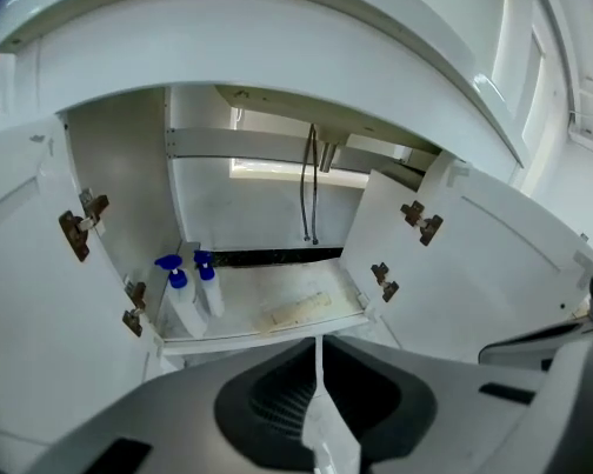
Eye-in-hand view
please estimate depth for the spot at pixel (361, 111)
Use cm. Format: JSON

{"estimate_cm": 16.4}

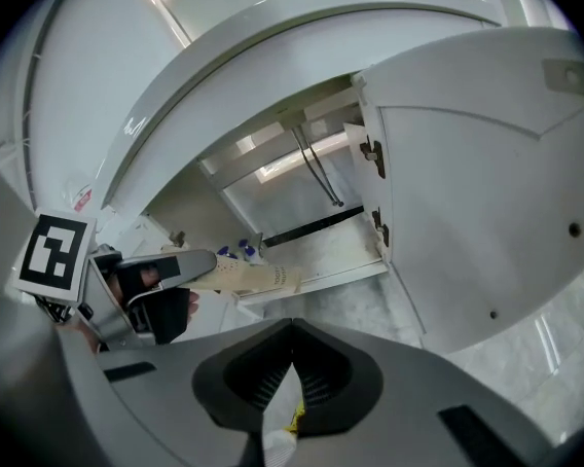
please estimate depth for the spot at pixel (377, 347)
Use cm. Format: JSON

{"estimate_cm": 6.2}

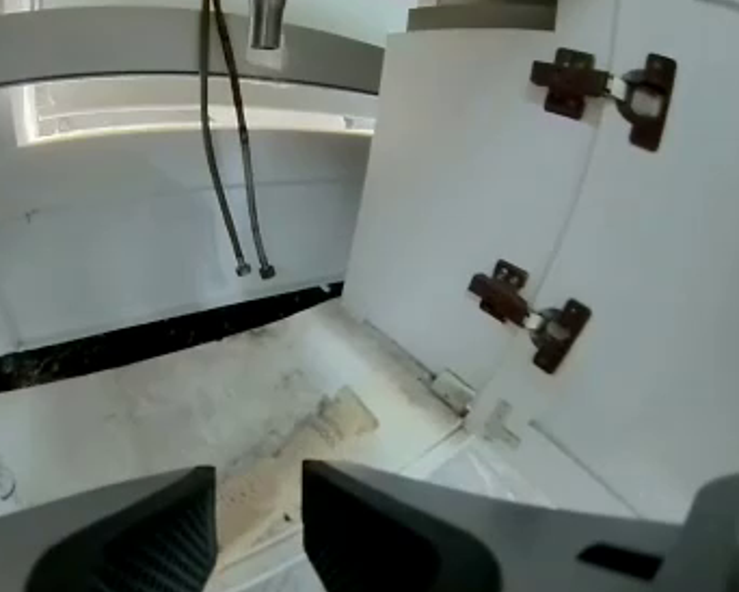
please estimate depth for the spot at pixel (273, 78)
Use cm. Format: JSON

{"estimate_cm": 41.4}

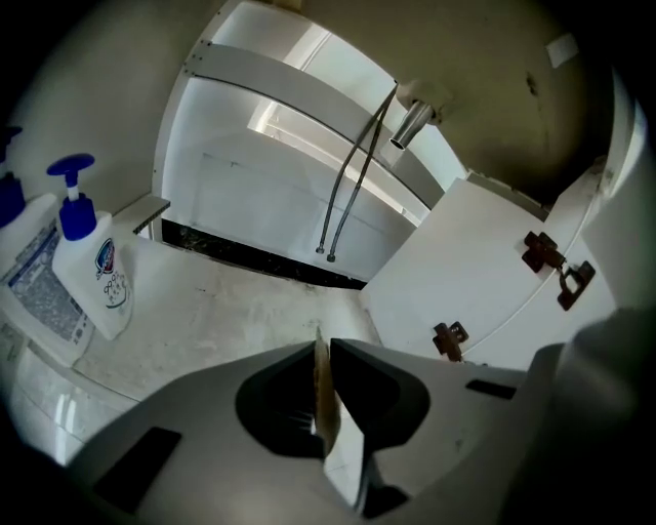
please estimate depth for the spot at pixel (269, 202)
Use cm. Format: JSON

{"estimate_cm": 39.5}

